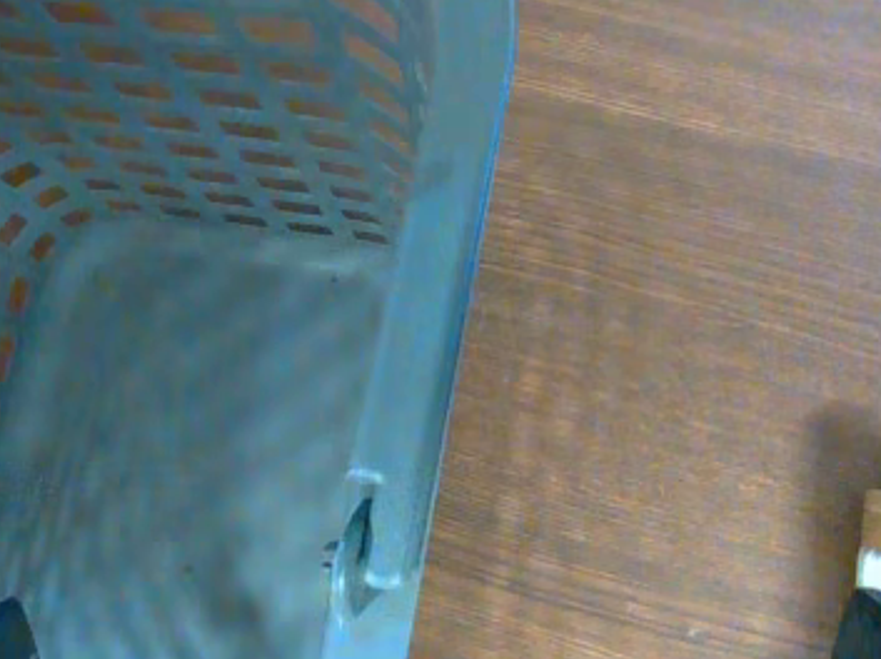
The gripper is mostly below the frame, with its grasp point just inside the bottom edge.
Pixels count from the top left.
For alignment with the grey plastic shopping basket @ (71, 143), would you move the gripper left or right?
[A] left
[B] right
[A]
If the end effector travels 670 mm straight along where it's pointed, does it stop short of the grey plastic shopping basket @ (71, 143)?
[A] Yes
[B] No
[B]
